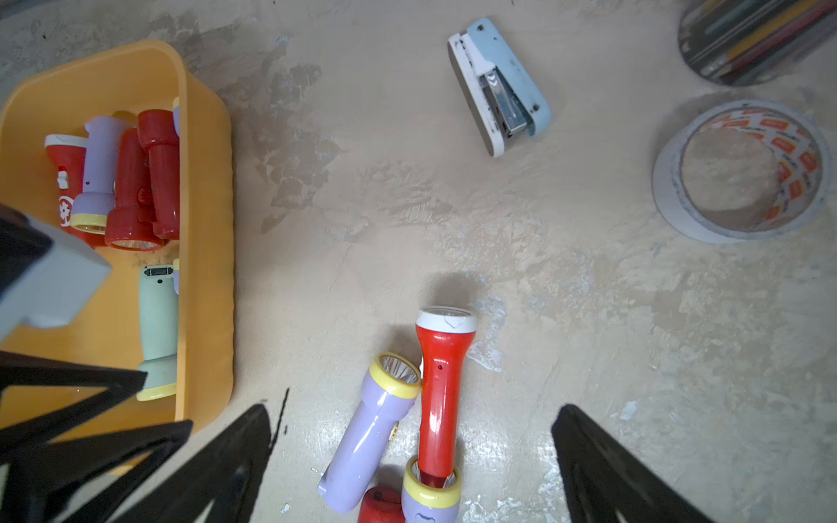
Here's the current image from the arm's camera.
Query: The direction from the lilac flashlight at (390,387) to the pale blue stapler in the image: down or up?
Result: up
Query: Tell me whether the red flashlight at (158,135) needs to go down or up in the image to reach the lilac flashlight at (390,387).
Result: down
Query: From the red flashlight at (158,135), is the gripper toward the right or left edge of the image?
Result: right
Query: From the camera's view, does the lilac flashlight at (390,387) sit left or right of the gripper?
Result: left
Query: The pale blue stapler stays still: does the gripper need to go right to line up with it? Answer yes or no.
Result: Yes
